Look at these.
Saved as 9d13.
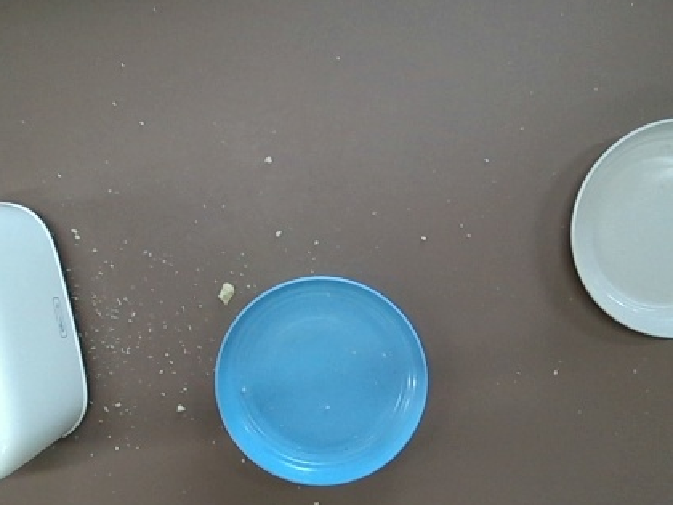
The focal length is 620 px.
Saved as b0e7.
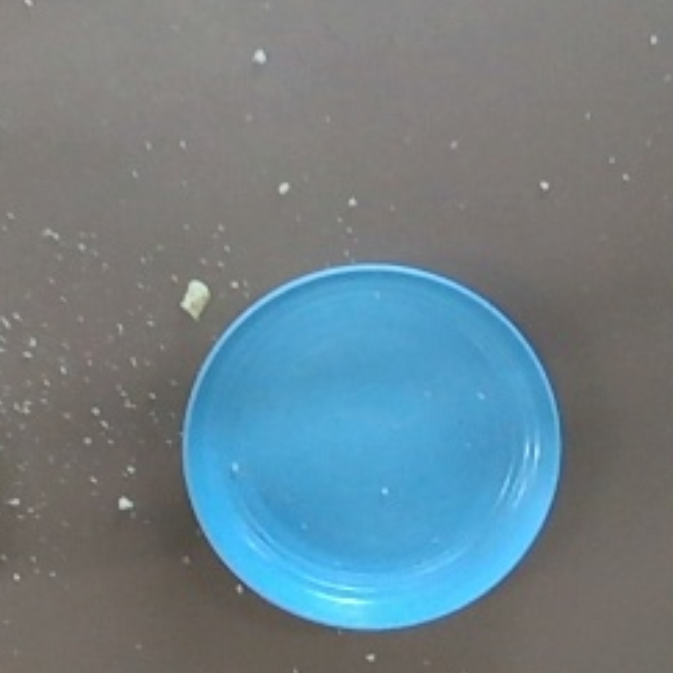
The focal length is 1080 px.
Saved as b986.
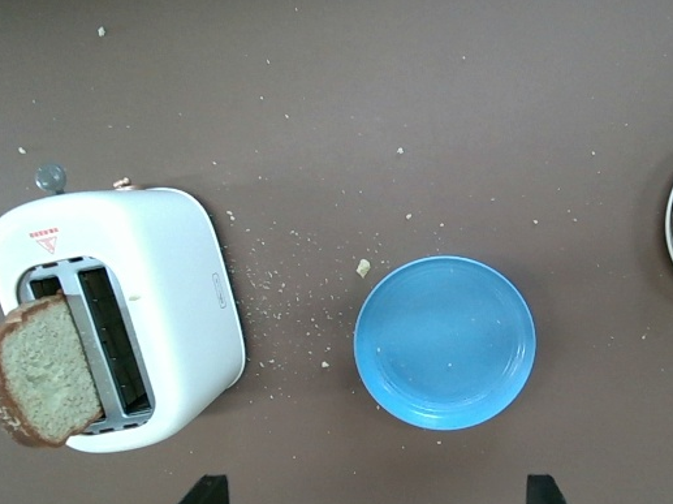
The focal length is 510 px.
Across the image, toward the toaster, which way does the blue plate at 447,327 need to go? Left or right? left
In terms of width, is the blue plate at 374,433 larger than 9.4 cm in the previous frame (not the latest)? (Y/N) Y
